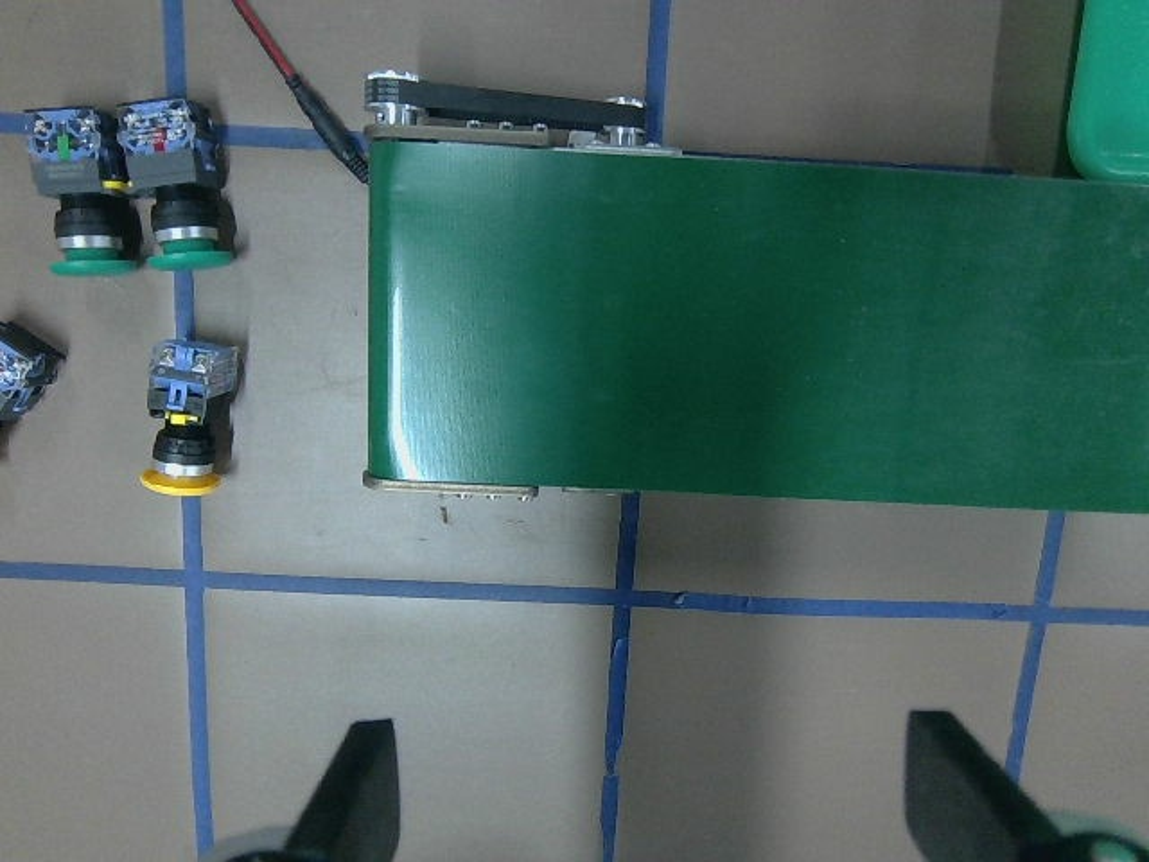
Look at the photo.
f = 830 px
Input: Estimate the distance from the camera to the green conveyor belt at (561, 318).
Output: 36.9 centimetres or so.
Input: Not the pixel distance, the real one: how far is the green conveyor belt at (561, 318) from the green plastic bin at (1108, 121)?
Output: They're about 29.9 centimetres apart.
